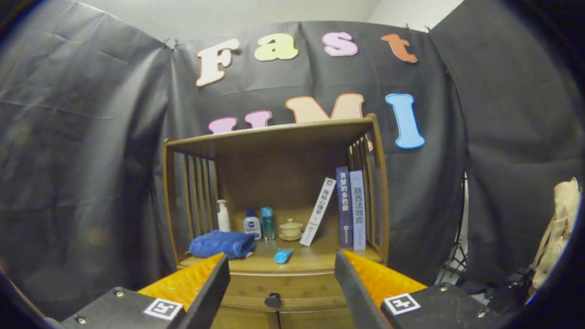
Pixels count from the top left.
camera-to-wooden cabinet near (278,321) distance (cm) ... 39.2
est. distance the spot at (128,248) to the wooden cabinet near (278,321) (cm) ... 66.5
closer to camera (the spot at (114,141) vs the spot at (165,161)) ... spot at (165,161)
